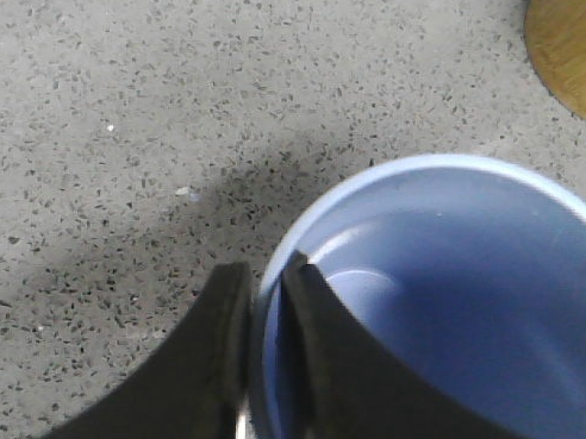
**Figure out whether the spot at pixel (254, 36) or the spot at pixel (310, 318) is nearer the camera.**
spot at pixel (310, 318)

**Tell me if the spot at pixel (182, 336) is nearer to the camera than 50mm. (yes/no)**
no

**Estimate how far from the lens the spot at pixel (307, 164) is. Measure in mm.**
223

**Range to the spot at pixel (435, 131), in mm?**
233

**Find the distance between the spot at pixel (253, 36) and the camera. Measure in mm.**
228

**Estimate the distance between the camera and the spot at pixel (122, 303). Measure in mm.**
205

